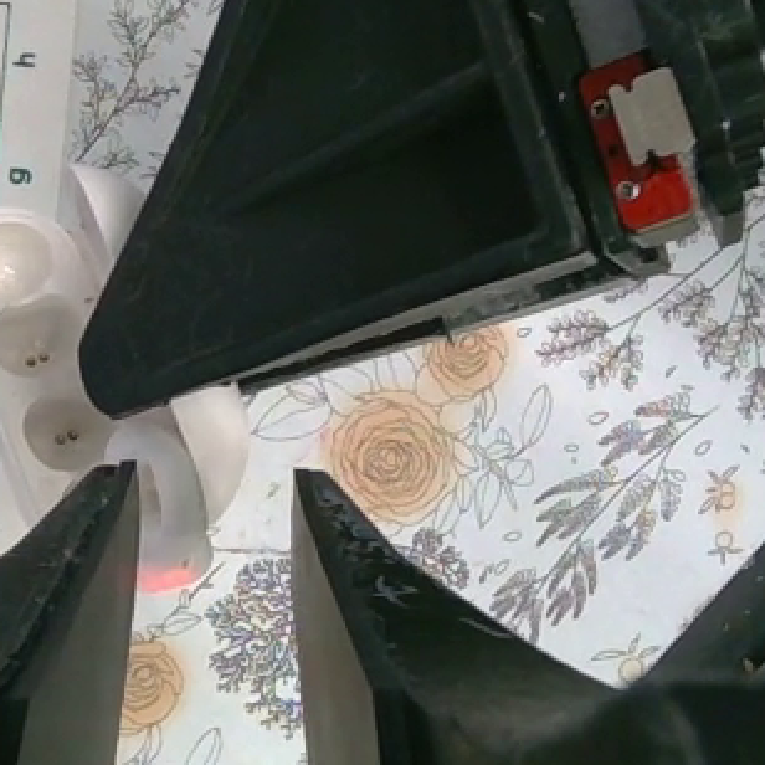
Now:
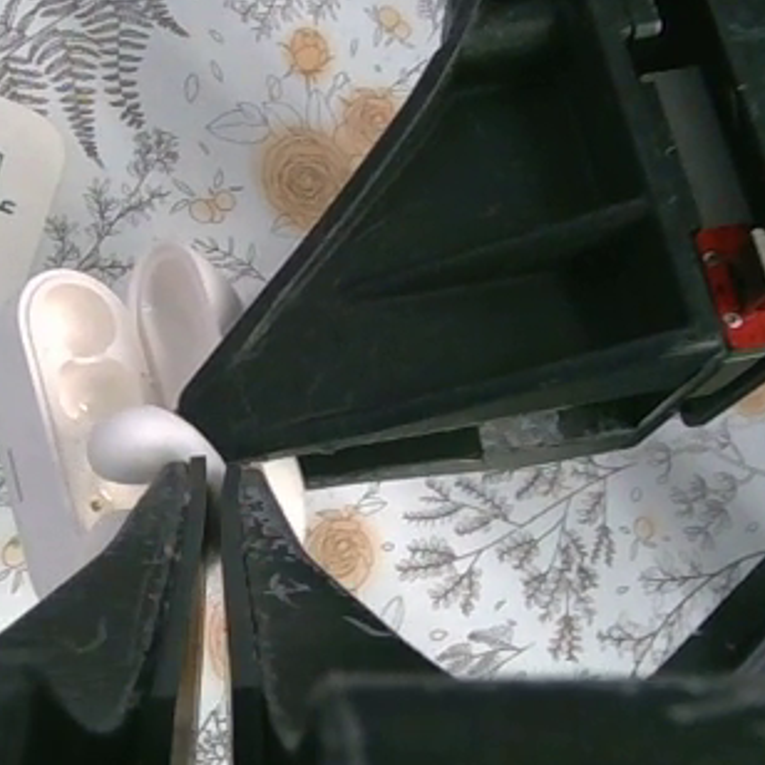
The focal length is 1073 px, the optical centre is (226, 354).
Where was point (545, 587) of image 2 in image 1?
[726, 340]
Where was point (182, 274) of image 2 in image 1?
moved
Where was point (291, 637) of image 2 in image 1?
on the gripper
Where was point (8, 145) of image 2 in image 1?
out of view
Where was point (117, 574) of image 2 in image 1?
on the gripper
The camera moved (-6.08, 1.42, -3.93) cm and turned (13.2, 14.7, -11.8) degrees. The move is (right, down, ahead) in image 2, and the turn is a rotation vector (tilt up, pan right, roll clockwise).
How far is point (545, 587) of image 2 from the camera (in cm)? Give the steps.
Match in image 1: (726, 340)
Lens distortion: small
With the camera's turn undone = (726, 340) rotated by (-13.2, -14.7, 11.8) degrees = (400, 653)
Parallax in x = 400 - 545 = -145 px
Pixels from centre = 400 - 226 = 174 px
Depth = (focal length * move right - pixels from centre * move ahead) / parallax = (1073 * (-6.08) - 174 * (-3.93)) / (-145) = (-6523.84 - (-683.82)) / (-145) = -5840.02 / (-145) = 40.3 cm
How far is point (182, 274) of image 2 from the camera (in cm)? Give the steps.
Match in image 1: it moved, so can't triangulate
Depth ≈ 18.6 cm
